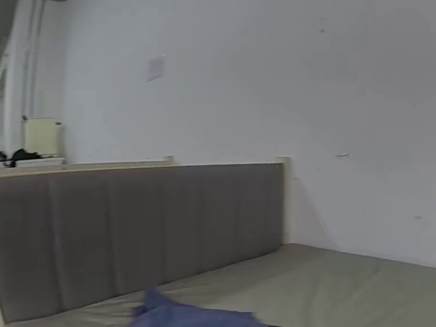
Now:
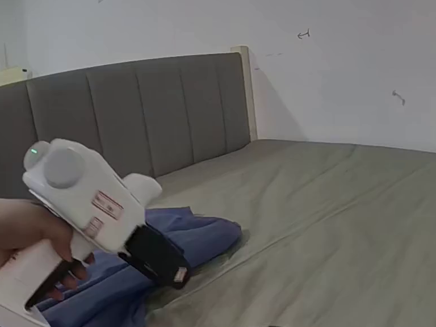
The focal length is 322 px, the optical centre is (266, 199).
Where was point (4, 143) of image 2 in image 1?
[79, 226]
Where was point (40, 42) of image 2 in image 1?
[78, 101]
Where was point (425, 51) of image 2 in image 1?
out of view
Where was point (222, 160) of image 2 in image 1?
[263, 263]
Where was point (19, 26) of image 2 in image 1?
[58, 79]
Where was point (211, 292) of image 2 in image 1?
out of view
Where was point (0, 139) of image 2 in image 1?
[76, 221]
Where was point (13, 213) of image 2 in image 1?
moved
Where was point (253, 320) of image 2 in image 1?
out of view
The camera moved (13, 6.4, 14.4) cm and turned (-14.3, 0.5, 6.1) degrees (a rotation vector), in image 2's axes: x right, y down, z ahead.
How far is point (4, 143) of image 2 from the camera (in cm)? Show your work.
In image 1: (79, 226)
Lens distortion: too large to triangulate
Estimated depth ≈ 57.9 cm
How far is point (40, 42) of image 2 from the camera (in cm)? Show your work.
In image 1: (78, 101)
Lens distortion: too large to triangulate
Estimated depth ≈ 253.7 cm
